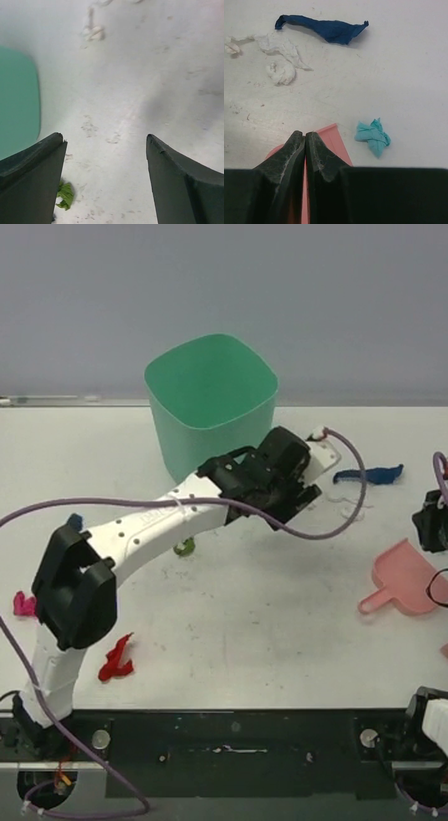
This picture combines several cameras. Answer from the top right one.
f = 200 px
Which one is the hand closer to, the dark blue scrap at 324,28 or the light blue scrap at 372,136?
the light blue scrap
